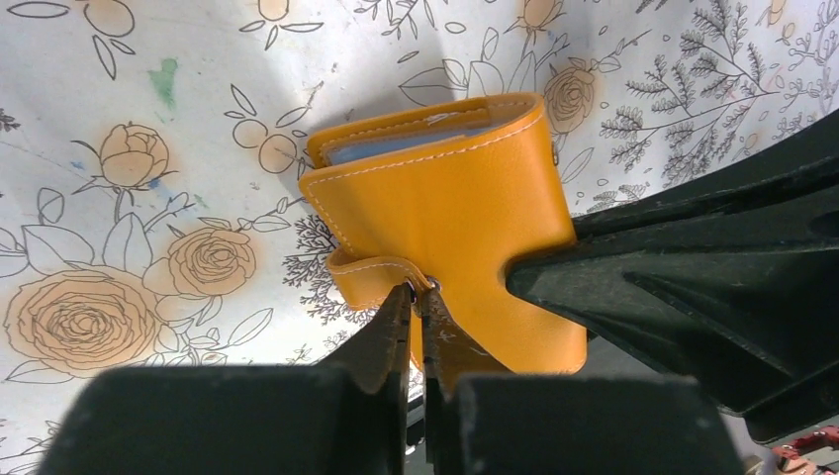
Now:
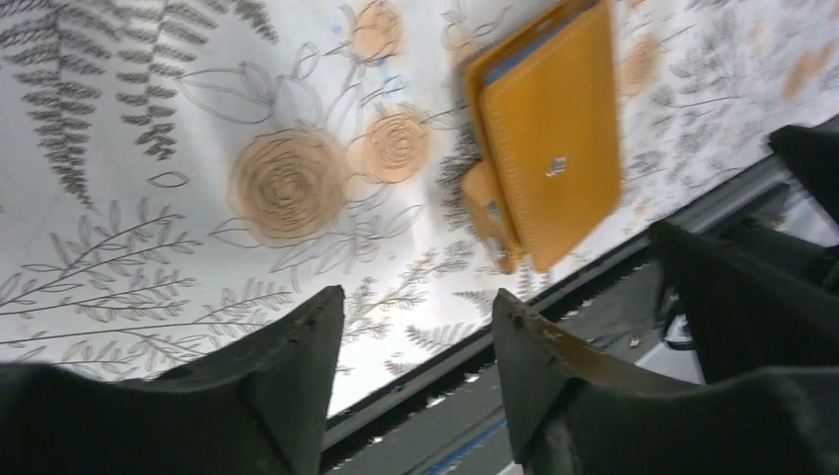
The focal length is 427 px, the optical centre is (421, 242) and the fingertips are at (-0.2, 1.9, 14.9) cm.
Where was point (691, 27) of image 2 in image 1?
[653, 29]
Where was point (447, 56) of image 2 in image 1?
[249, 156]
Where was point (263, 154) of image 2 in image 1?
[37, 300]
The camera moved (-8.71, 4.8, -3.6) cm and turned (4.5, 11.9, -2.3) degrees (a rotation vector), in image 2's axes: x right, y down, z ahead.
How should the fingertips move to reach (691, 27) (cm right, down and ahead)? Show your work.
In image 1: (653, 29)
Lens distortion: small
Corrected for the turn = (653, 29) rotated by (-4.5, -11.9, 2.3) degrees = (550, 92)
Parallax in x = 550 - 691 = -141 px
Pixels from centre = 550 - 421 = 129 px
Depth = (focal length * move right - pixels from centre * move ahead) / parallax = (427 * (-8.71) - 129 * (-3.6)) / (-141) = (-3719.17 - (-464.4)) / (-141) = -3254.77 / (-141) = 23.1 cm
Right of the camera ~ 14.8 cm
Down from the camera ~ -11.8 cm
From the fingertips = (right, down, depth) - fingertips = (14.8, -11.8, 23.1) - (-0.2, 1.9, 14.9) = (15.0, -13.7, 8.2) cm
Between the fingers? no
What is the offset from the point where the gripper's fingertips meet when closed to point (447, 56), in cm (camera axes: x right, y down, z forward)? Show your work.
In image 1: (249, 156)
Lens distortion: small
Corrected for the turn = (249, 156) rotated by (-4.5, -11.9, 2.3) degrees = (142, 173)
Parallax in x = 142 - 447 = -305 px
Pixels from centre = 142 - 421 = -279 px
Depth = (focal length * move right - pixels from centre * move ahead) / parallax = (427 * (-8.71) - (-279) * (-3.6)) / (-305) = (-3719.17 - 1004.4) / (-305) = -4723.57 / (-305) = 15.5 cm
Right of the camera = (x - centre x) * depth / focal length = (447 - 421) * 15.5 / 427 = 0.9 cm
Down from the camera = (y - centre y) * depth / focal length = (56 - 242) * 15.5 / 427 = -6.8 cm
From the fingertips = (right, down, depth) - fingertips = (0.9, -6.8, 15.5) - (-0.2, 1.9, 14.9) = (1.1, -8.7, 0.6) cm
Between the fingers? no
